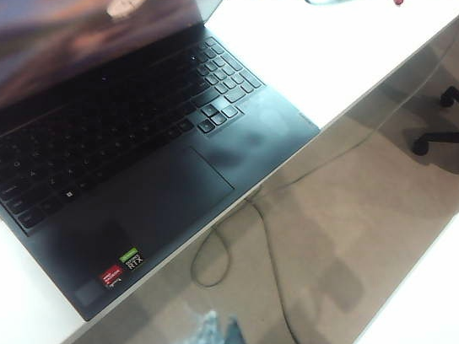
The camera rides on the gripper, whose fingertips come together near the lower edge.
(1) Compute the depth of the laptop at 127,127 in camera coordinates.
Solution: 17.6 in
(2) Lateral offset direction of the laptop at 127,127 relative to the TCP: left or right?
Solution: left
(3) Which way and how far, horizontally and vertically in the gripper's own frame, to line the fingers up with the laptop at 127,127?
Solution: 5.7 in to the left; 3.4 in down
